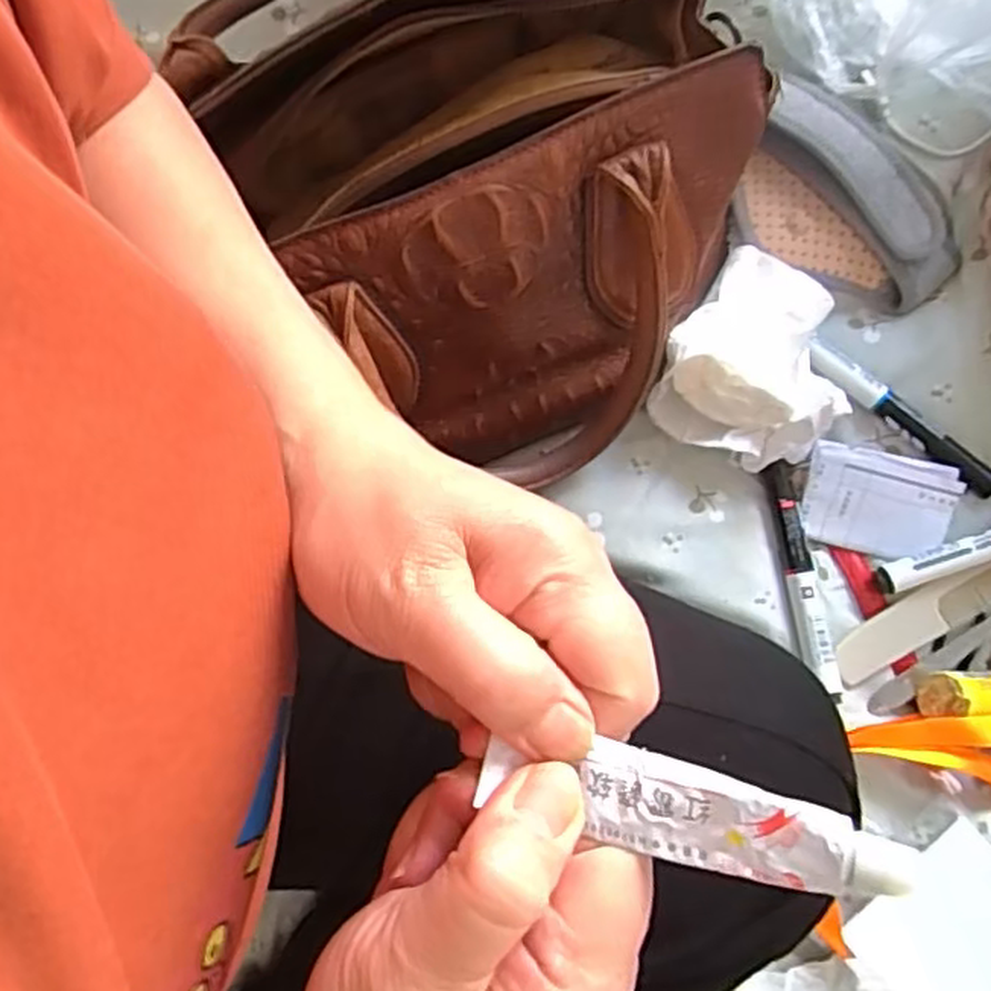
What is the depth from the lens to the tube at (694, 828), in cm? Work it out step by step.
Edges: (485, 757), (913, 880)
Physical size parallel to the image plane ≈ 9.9 cm
Size in the image = √((913 − 485)² + (880 − 757)²) = 445 px
Focal length ≈ 850 px
Depth = focal length × physical size / size in the image = 850 × 9.9 / 445 = 18.9 cm
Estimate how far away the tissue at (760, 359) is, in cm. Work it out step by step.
Edges: (784, 263), (688, 445)
Physical size parallel to the image plane ≈ 11.1 cm
Size in the image = √((784 − 688)² + (445 − 263)²) = 206 px
Depth = focal length × physical size / size in the image = 850 × 11.1 / 206 = 45.8 cm
